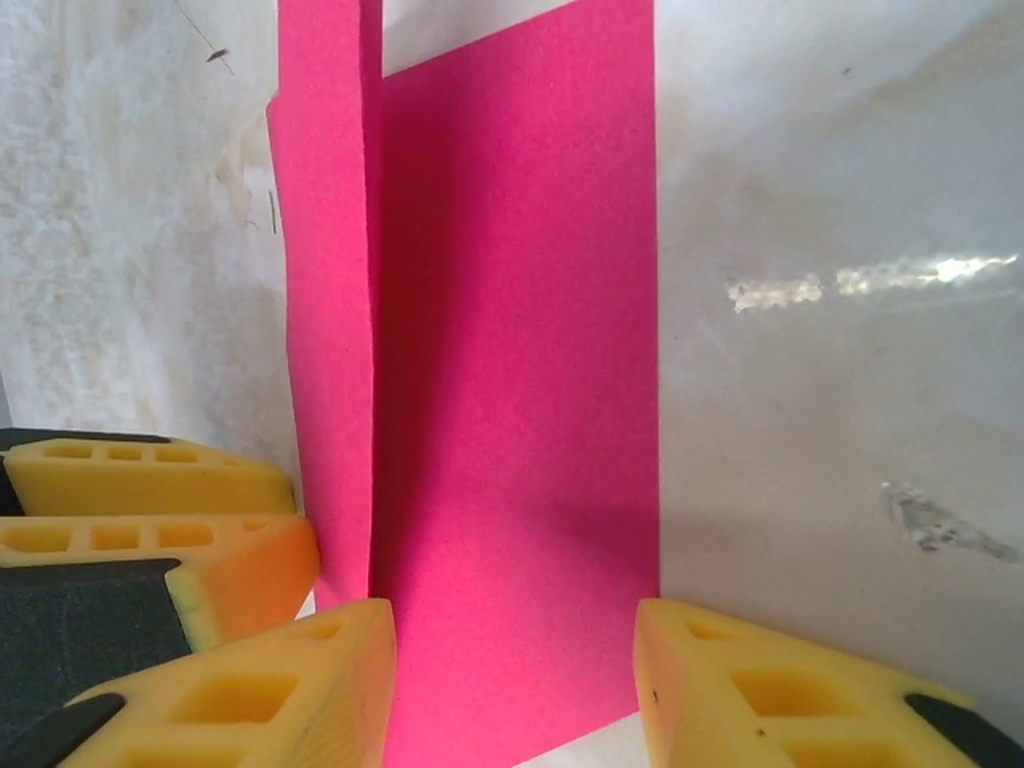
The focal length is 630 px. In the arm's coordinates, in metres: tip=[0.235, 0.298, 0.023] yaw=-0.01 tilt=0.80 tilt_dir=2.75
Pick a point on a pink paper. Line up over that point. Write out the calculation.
Pink paper: at (517, 492)
Where the gripper would land: (566, 599)
Offset right in the image ≈ -0.010 m
Offset up in the image ≈ 0.017 m
Image right, in the arm's axes = (cos(yaw), sin(yaw)) = (cos(-0.01), sin(-0.01)) = (1.000, -0.010)
Image up, in the arm's axes = (-sin(yaw), cos(yaw)) = (0.010, 1.000)
Move = offset right * image right + offset up * image up = -0.010 * (1.000, -0.010) + 0.017 * (0.010, 1.000) = (-0.010, 0.017) m
New position = tip + move = (0.235, 0.298) + (-0.010, 0.017) = (0.225, 0.315) m
Distance to move = sqrt((-0.010)^2 + 0.017^2) = 0.01972 m
Lined up before moving (within 0.02 m)? 0.01972 < 0.02, so yes
